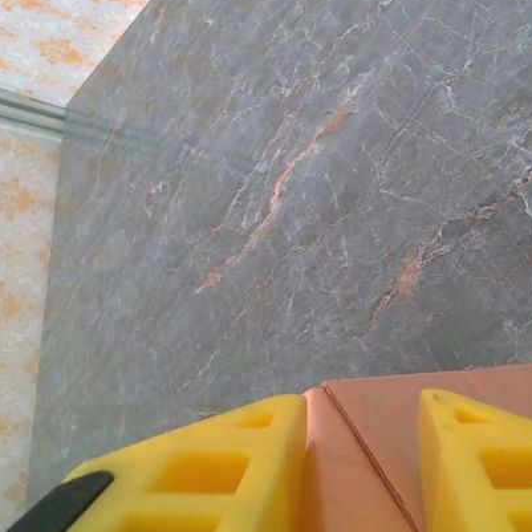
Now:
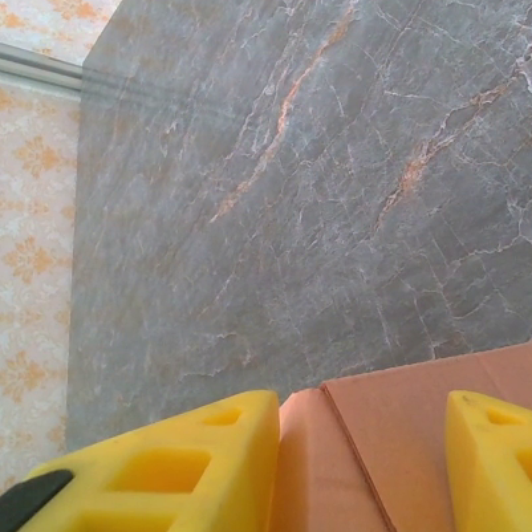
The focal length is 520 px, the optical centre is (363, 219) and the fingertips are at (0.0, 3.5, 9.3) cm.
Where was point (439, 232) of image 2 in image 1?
[434, 341]
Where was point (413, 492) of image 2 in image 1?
out of view
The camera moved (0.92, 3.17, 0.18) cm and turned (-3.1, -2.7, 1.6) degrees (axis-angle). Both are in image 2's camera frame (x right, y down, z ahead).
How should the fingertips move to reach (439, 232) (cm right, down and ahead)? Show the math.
Same point in image 1: (434, 341)
Lens distortion: small
Corrected for the turn = (434, 341) rotated by (3.1, 2.7, -1.6) degrees = (461, 310)
Parallax in y = 310 - 232 = 78 px
Pixels from centre = 310 - 219 = 91 px
Depth = (focal length * move down - pixels from centre * move ahead) / parallax = (520 * 3.17 - 91 * 0.18) / 78 = (1648.4 - 16.38) / 78 = 1632.02 / 78 = 20.9 cm
Right of the camera = (x - centre x) * depth / focal length = (439 - 363) * 20.9 / 520 = 3.1 cm
Down from the camera = (y - centre y) * depth / focal length = (232 - 219) * 20.9 / 520 = 0.5 cm
Offset = (right, down, depth) - fingertips = (3.1, 0.5, 20.9) - (0.0, 3.5, 9.3) = (3.1, -3.0, 11.6) cm
Between the fingers? no
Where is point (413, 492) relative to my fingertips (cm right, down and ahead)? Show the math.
Same point in image 1: out of view, so can't triangulate
Depth by eye ≈ 9.0 cm
Right of the camera = (x - centre x) * depth / focal length = (413 - 363) * 9.0 / 520 = 0.9 cm
Down from the camera = (y - centre y) * depth / focal length = (492 - 219) * 9.0 / 520 = 4.7 cm
Offset = (right, down, depth) - fingertips = (0.9, 4.7, 9.0) - (0.0, 3.5, 9.3) = (0.9, 1.2, -0.3) cm
Between the fingers? yes
